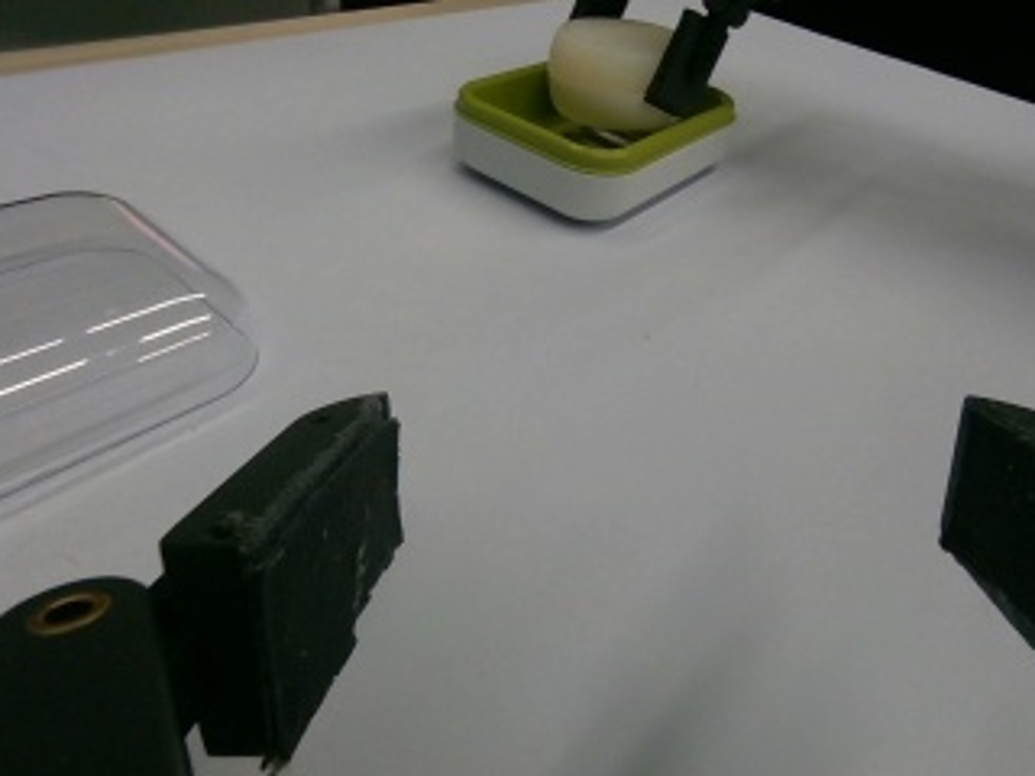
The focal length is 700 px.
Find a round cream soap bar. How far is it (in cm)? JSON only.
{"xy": [609, 50], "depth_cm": 30.7}
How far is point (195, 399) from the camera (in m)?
0.20
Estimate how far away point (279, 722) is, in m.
0.07
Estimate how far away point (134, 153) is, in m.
0.30
